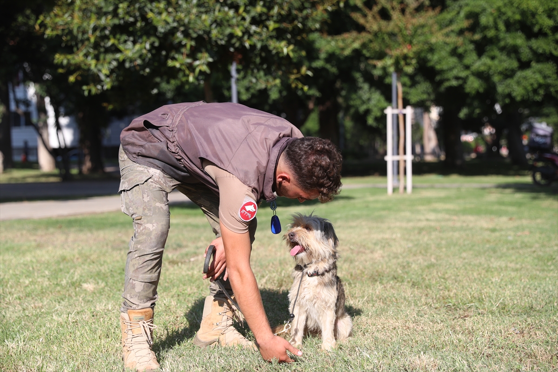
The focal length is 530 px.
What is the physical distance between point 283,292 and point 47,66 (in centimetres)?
1922

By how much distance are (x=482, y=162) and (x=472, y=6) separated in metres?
21.2

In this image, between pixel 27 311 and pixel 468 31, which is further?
pixel 468 31

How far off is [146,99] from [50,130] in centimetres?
4224

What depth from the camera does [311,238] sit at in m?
3.57

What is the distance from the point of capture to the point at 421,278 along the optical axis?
555cm

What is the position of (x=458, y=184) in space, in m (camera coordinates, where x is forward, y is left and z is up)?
(18.61, -6.28, 0.04)

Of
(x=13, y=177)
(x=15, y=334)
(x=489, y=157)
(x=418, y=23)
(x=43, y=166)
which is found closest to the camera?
(x=15, y=334)

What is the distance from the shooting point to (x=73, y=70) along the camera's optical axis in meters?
20.2

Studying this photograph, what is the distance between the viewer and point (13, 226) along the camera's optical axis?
31.0ft

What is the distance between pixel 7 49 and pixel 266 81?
1233 cm

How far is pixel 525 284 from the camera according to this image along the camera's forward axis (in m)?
5.18

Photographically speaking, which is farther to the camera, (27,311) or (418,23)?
(418,23)

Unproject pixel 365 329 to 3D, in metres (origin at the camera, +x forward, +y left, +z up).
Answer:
(4.11, -0.67, -1.11)

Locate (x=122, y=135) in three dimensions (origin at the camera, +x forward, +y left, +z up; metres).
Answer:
(3.48, 1.02, 0.33)

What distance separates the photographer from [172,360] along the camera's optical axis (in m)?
3.45

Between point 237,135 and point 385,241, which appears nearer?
point 237,135

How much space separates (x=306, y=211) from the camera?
11.1 meters

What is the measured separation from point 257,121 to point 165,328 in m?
1.97

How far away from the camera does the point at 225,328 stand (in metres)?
3.88

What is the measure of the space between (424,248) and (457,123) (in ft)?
86.5

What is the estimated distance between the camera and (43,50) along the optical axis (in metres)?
20.9

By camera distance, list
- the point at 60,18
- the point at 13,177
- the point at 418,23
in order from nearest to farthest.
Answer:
the point at 60,18
the point at 418,23
the point at 13,177
